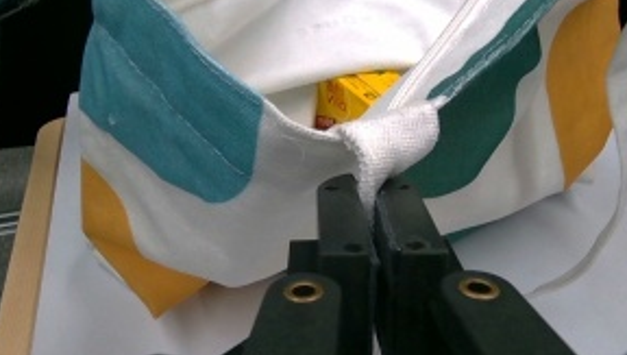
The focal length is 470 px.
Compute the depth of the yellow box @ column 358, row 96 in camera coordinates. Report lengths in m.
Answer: 0.277 m
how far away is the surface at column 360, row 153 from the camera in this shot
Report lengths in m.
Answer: 0.106 m
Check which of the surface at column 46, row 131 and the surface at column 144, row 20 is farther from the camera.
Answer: The surface at column 46, row 131
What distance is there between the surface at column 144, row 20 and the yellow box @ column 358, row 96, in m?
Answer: 0.155 m
